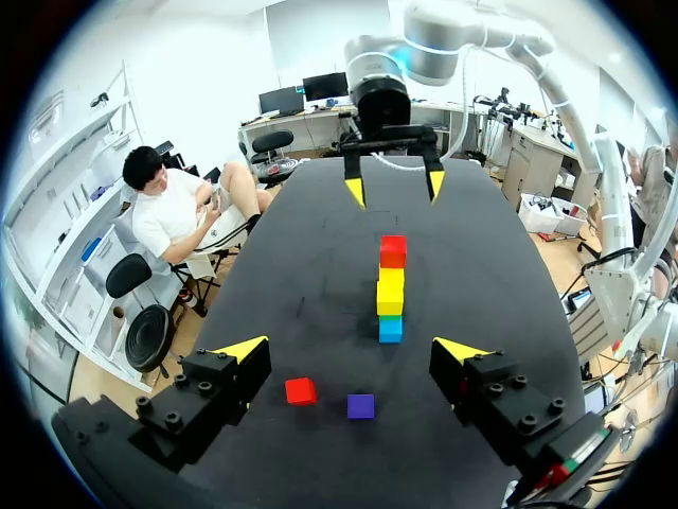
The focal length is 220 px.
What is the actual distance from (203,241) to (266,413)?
1.078 m

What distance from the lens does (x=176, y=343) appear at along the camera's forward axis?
3.625 ft

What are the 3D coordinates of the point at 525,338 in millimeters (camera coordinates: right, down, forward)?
(283, 127, 258)

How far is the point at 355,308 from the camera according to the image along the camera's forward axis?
1.134 ft

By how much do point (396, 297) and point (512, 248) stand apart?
338 mm

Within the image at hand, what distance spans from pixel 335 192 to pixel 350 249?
23.5cm

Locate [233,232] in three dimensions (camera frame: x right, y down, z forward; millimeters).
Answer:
(-613, -141, 1065)

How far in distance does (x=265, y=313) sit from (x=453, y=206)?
1.600 feet

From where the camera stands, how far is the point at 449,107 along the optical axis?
188.1 centimetres

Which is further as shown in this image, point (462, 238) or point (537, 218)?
point (537, 218)

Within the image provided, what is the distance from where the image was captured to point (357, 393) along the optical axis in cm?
25.2

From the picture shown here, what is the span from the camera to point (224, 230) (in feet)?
3.466

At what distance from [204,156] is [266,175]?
1.136 meters

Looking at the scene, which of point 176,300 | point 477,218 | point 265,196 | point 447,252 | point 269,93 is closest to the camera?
point 447,252

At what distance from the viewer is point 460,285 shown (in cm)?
34.9

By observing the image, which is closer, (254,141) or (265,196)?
(265,196)

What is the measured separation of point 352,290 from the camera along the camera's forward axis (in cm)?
37.0

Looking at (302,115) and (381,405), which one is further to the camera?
(302,115)

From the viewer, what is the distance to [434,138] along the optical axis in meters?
0.252

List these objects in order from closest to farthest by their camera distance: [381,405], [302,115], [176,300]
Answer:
[381,405], [176,300], [302,115]

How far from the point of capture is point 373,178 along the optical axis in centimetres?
63.8

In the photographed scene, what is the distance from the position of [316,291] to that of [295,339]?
0.094m

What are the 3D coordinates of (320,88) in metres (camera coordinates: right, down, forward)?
(-0.377, -2.230, 2.275)
